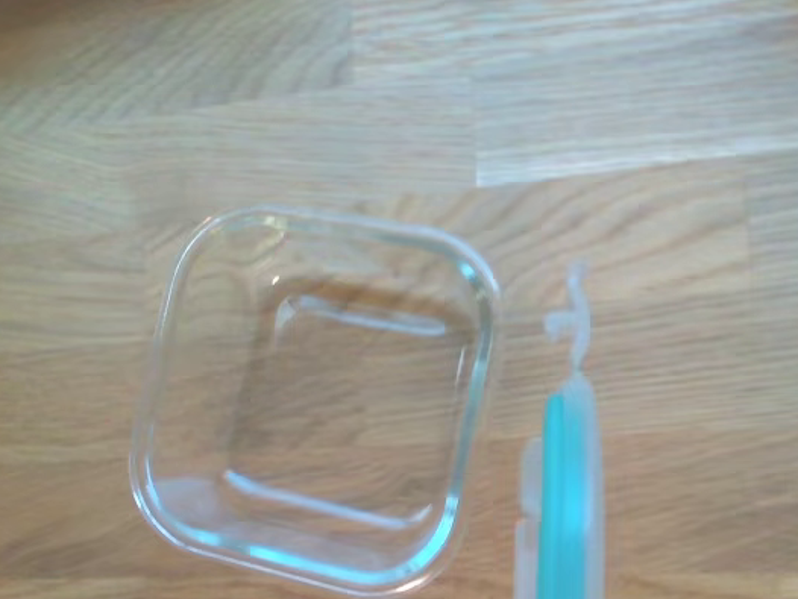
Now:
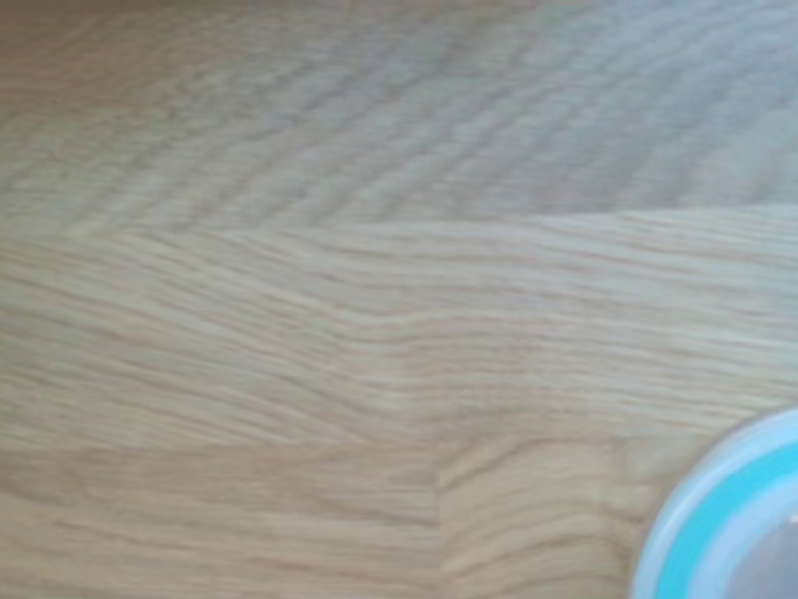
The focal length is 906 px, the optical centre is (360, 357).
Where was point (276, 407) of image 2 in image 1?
[69, 217]
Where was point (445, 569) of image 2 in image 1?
[147, 294]
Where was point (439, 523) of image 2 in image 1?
[144, 271]
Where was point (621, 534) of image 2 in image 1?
[231, 268]
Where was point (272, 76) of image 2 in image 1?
[72, 54]
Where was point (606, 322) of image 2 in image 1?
[225, 159]
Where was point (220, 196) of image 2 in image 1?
[47, 114]
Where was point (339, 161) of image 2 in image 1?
[101, 92]
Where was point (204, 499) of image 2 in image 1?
[34, 267]
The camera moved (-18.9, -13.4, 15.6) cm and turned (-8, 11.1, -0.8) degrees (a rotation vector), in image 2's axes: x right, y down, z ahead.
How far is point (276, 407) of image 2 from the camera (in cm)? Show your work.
In image 1: (69, 217)
Lens distortion: small
With the camera's turn undone = (69, 217) rotated by (8, -11.1, 0.8) degrees = (-152, 58)
Shift in x = -152 − 276 = -428 px
Pixels from centre = -152 − 360 = -512 px
Depth = (focal length × move right − pixels from centre × move ahead) / shift = (906 × (-18.9) − (-512) × 15.6) / (-428) = (-17123.4 − (-7987.2)) / (-428) = -9136.2 / (-428) = 21.3 cm
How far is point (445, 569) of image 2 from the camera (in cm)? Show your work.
In image 1: (147, 294)
Lens distortion: small
With the camera's turn undone = (147, 294) rotated by (8, -11.1, 0.8) degrees = (-55, 151)
Shift in x = -55 − 445 = -500 px
Pixels from centre = -55 − 360 = -415 px
Depth = (focal length × move right − pixels from centre × move ahead) / shift = (906 × (-18.9) − (-415) × 15.6) / (-500) = (-17123.4 − (-6474)) / (-500) = -10649.4 / (-500) = 21.3 cm
